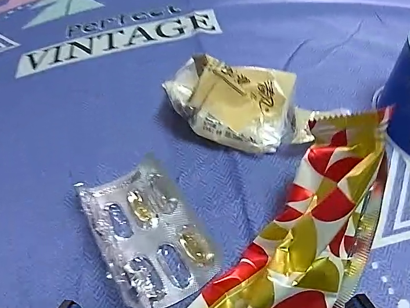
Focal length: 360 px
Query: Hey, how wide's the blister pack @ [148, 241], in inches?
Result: 2 inches
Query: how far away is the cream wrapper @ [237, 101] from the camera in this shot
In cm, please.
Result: 18 centimeters
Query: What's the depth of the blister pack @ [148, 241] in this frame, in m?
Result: 0.16 meters
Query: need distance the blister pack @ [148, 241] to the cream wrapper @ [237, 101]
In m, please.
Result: 0.08 meters
